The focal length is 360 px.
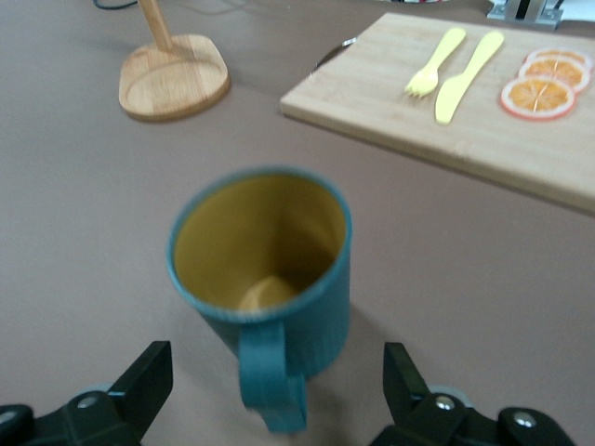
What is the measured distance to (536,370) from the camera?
195 mm

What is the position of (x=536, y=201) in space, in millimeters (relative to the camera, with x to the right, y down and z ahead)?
(177, -19, 268)

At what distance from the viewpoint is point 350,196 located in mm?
296

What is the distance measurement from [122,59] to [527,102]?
1.771 feet

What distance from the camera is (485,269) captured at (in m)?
0.237

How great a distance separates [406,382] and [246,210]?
11.6 cm

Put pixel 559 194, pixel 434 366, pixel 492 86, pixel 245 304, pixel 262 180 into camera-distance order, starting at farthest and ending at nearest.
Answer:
pixel 492 86
pixel 559 194
pixel 245 304
pixel 434 366
pixel 262 180

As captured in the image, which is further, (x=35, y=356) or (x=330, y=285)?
(x=35, y=356)

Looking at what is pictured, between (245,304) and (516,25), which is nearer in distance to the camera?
(245,304)

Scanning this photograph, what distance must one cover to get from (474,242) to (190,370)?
207 mm

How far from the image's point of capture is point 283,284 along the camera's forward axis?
0.245 m

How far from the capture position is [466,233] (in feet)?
0.845

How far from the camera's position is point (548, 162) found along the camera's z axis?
0.275 meters

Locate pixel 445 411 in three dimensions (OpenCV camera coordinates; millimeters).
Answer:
(41, 52, 100)

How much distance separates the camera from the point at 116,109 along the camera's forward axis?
1.450 ft

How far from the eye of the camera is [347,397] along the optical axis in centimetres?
19.8

